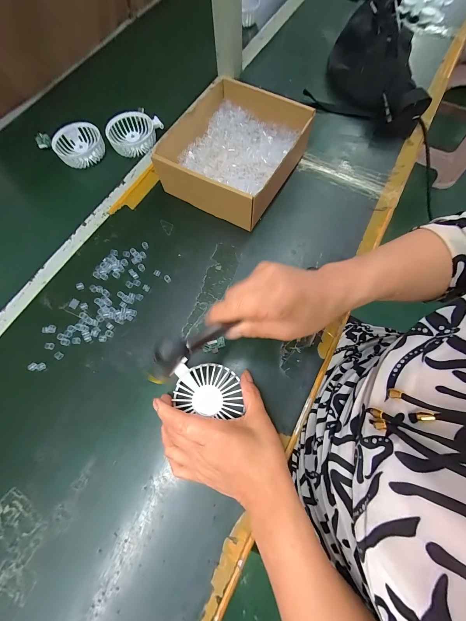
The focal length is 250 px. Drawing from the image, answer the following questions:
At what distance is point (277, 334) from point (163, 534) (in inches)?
9.66

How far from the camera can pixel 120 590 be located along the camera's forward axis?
248mm

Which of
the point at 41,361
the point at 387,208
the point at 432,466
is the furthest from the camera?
the point at 387,208

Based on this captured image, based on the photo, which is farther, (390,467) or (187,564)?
(187,564)

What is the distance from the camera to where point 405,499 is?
0.194 metres

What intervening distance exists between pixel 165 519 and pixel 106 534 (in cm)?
6.5

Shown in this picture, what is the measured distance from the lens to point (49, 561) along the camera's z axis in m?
0.257

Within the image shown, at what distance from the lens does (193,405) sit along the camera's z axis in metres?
0.276

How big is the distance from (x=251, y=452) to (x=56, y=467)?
231mm

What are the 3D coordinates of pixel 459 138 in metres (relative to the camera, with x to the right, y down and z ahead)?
(1.186, -0.900, 1.301)

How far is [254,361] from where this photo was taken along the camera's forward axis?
1.067 feet

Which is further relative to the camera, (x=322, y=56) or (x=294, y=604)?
(x=322, y=56)

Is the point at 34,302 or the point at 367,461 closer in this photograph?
the point at 367,461

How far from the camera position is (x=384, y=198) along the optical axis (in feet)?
1.330

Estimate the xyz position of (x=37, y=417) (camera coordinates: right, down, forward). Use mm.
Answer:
(-241, 132, 305)

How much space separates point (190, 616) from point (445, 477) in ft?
0.891

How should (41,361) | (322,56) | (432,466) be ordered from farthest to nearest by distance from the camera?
(322,56)
(41,361)
(432,466)

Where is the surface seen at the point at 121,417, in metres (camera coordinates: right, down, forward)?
(-0.138, 0.132, 0.306)

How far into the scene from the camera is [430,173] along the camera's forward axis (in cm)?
119.5

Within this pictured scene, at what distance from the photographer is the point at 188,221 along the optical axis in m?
0.405

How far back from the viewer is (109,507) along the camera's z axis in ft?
0.892

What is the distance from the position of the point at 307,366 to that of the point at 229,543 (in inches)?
8.21

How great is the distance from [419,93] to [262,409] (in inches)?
23.04
